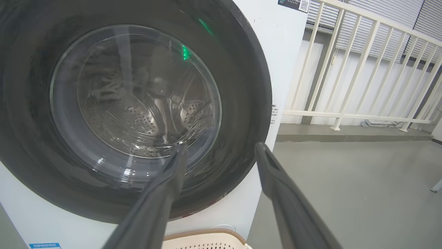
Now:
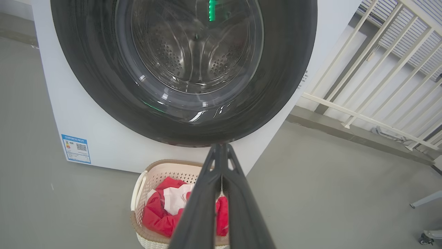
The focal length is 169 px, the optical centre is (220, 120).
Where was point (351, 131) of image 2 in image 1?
[342, 132]
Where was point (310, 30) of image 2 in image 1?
[263, 68]
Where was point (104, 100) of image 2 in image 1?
[63, 198]
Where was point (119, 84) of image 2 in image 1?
[77, 176]
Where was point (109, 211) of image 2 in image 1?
out of view
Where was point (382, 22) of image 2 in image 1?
[332, 28]
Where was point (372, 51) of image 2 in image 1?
[333, 55]
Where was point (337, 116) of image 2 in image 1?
[324, 122]
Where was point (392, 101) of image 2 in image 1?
[368, 93]
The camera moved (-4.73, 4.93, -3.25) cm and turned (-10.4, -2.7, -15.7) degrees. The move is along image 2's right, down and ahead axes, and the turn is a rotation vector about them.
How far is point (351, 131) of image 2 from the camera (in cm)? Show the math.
Match in image 1: (342, 132)
Lens distortion: small
With the camera's turn undone = (342, 132) rotated by (10.4, 2.7, 15.7) degrees = (349, 136)
Shift in y = 136 - 131 = 5 px, too small to triangulate
Depth by eye: about 150.6 cm
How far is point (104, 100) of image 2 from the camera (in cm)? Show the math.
Match in image 1: (63, 198)
Lens distortion: too large to triangulate
Depth by eye: about 35.5 cm
